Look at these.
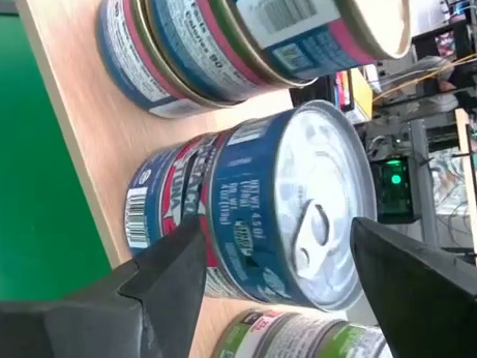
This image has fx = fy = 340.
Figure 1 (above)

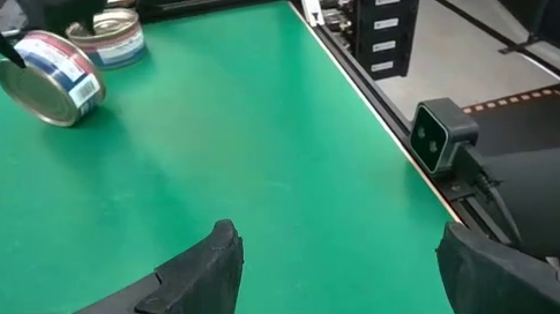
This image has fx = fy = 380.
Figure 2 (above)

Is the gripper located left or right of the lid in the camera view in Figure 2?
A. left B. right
B. right
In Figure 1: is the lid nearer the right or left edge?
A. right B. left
A. right
